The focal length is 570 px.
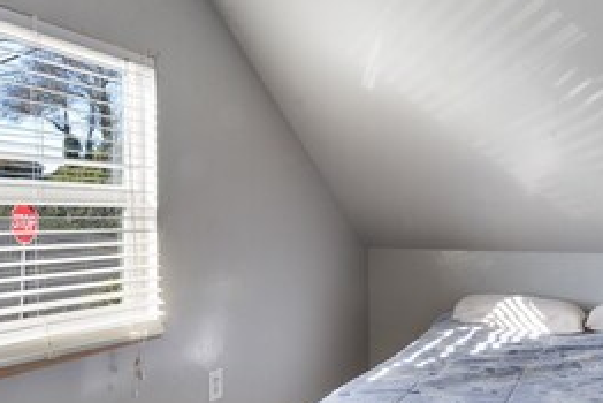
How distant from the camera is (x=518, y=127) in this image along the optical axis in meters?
2.29

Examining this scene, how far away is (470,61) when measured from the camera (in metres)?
2.08

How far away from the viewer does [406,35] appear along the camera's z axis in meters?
2.08

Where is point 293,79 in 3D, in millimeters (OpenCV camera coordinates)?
(-35, -520, 2486)

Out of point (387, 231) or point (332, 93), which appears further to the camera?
point (387, 231)

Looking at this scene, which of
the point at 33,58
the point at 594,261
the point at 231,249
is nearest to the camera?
the point at 33,58

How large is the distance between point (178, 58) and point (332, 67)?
0.62 m

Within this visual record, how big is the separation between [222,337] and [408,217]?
4.26 ft

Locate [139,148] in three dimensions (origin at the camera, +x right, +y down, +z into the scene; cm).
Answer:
(-57, -18, 201)

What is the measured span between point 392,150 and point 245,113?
703 mm

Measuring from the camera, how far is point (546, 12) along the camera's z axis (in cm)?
184

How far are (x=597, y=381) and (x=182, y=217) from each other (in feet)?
5.18

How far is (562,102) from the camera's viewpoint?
2119 mm

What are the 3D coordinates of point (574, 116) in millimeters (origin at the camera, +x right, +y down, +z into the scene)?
(1023, -314, 2158)

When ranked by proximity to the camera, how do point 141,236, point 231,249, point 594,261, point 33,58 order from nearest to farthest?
point 33,58
point 141,236
point 231,249
point 594,261

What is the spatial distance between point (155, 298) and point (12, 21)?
3.18ft

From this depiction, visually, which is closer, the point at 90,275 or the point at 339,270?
the point at 90,275

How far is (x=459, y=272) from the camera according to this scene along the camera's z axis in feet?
10.8

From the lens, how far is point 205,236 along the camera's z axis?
88.0 inches

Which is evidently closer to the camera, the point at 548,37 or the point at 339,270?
the point at 548,37

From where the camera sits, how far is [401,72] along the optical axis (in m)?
2.24

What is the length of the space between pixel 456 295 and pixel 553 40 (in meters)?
1.76

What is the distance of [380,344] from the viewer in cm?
353
